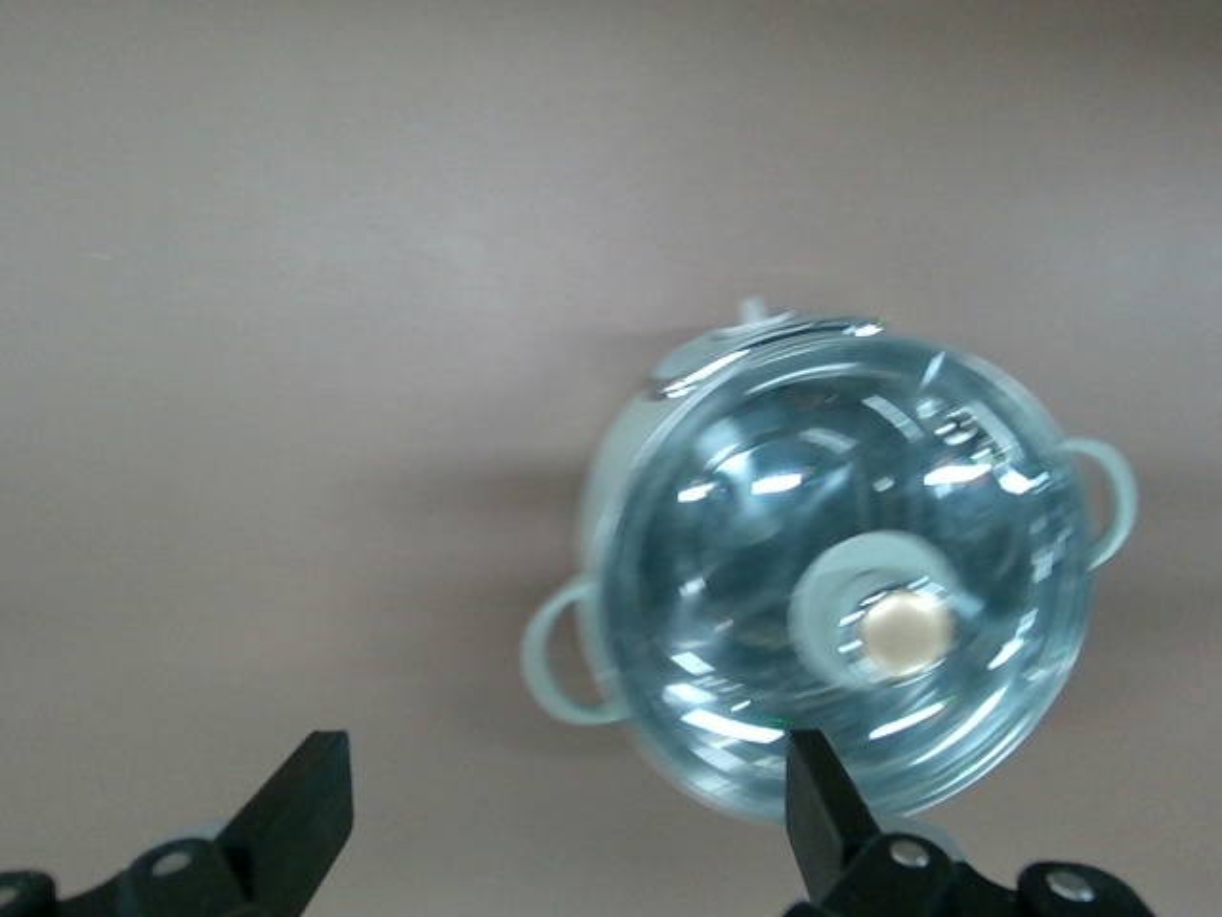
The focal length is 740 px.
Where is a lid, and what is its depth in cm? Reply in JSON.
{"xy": [846, 553], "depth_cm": 31.4}
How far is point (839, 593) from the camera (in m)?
0.306
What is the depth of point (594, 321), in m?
0.448
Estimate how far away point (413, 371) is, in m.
0.444
